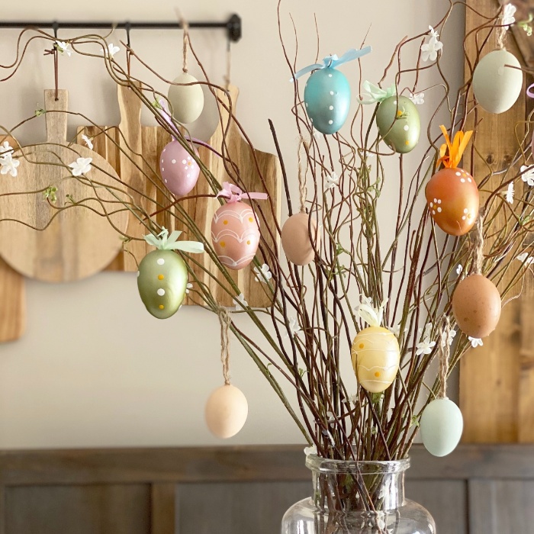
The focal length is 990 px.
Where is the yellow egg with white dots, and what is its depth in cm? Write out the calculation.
Location: (375, 358)
Edge pixels: (374, 326), (376, 392)
Span in pixels = sqrt((376 - 374)**2 + (392 - 326)**2) = 66 px
Actual span ~ 5.6 cm
Depth = focal length * actual span / span in pixels = 990 * 5.6 / 66 = 84.0 cm
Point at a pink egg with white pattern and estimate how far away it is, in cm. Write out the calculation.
Location: (235, 235)
Edge pixels: (234, 202), (236, 270)
Span in pixels = sqrt((236 - 234)**2 + (270 - 202)**2) = 68 px
Actual span ~ 6.0 cm
Depth = focal length * actual span / span in pixels = 990 * 6.0 / 68 = 87.4 cm
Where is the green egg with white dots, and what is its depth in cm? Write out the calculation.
Location: (162, 282)
Edge pixels: (162, 250), (162, 318)
Span in pixels = 318 - 250 = 68 px
Actual span ~ 5.9 cm
Depth = focal length * actual span / span in pixels = 990 * 5.9 / 68 = 85.9 cm
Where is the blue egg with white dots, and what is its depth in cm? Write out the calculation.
Location: (327, 99)
Edge pixels: (327, 67), (327, 133)
Span in pixels = 133 - 67 = 66 px
Actual span ~ 5.8 cm
Depth = focal length * actual span / span in pixels = 990 * 5.8 / 66 = 87.0 cm
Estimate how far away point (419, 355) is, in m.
0.943
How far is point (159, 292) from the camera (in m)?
0.851
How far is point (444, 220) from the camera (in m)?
0.842
